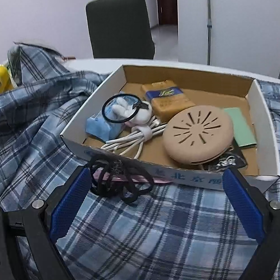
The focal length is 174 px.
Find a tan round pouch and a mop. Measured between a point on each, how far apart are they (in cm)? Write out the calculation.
Tan round pouch: pixel (197, 134), depth ≈ 18.2 cm
Mop: pixel (208, 4), depth ≈ 99.9 cm
Offset in the image plane ≈ 90.2 cm
Depth offset = 99.9 - 18.2 = 81.7 cm
Straight-line distance = √(offset in the image plane² + depth offset²) = √(90.2² + 81.7²) = 121.7 cm
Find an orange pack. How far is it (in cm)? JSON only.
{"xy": [169, 97], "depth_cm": 24.4}
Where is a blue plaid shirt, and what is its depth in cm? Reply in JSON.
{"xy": [156, 235], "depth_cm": 13.6}
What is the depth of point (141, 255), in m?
0.122
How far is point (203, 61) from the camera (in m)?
1.323
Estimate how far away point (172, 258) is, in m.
0.119
